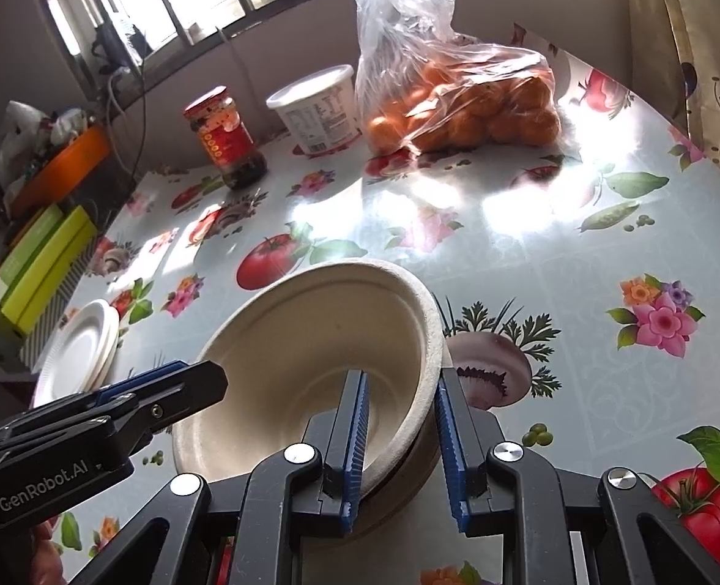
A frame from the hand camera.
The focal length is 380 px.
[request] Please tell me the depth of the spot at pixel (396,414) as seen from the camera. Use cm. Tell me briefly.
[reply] Roughly 16.4 cm from the viewpoint.
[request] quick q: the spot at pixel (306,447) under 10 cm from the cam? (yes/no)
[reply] yes
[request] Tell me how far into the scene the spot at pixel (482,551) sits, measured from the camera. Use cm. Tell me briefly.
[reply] 12.6 cm from the camera.
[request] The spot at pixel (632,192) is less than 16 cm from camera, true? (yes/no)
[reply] no
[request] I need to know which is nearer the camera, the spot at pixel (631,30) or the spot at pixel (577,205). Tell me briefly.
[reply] The spot at pixel (577,205).
